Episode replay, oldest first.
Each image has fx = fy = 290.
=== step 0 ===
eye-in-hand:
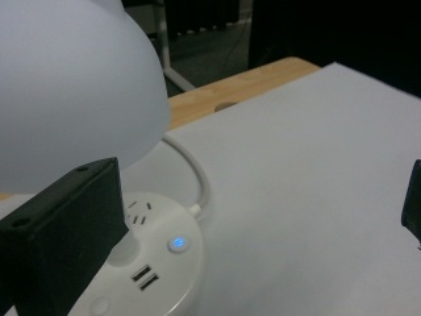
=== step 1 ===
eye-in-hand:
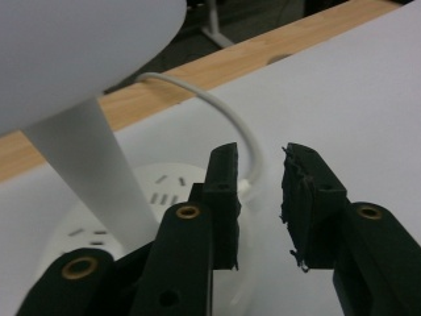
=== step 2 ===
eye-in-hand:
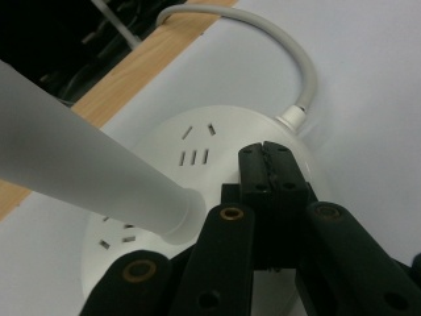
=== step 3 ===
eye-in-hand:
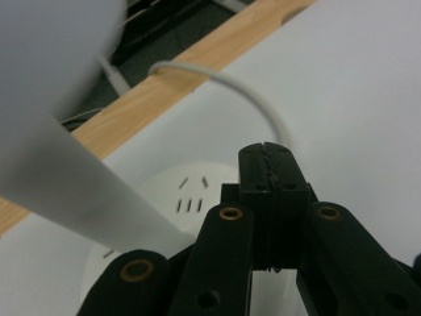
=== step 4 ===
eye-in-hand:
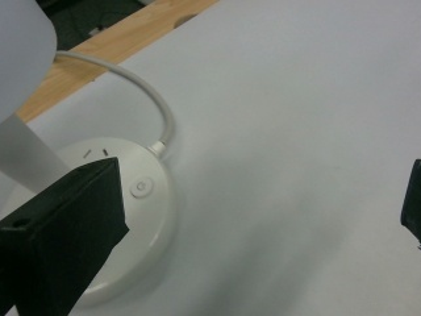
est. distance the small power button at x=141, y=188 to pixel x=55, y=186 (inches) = 4.9
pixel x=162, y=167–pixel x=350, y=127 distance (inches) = 6.6
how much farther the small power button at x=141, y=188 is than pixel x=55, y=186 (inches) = 4.9
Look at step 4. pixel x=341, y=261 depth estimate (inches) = 7.4
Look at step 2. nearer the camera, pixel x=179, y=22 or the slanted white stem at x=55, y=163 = slanted white stem at x=55, y=163
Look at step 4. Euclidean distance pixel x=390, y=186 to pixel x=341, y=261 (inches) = 3.0
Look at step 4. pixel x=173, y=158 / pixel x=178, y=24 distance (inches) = 8.6
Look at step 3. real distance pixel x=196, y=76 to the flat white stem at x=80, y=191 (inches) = 9.5
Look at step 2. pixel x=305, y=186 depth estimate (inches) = 2.8
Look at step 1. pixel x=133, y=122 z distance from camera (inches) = 11.9
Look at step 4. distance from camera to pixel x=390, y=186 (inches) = 8.4
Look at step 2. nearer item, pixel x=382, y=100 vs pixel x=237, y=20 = pixel x=382, y=100
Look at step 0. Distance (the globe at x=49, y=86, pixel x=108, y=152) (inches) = 1.1
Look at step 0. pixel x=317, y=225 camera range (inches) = 10.2
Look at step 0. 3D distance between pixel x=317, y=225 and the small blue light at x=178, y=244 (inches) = 5.2
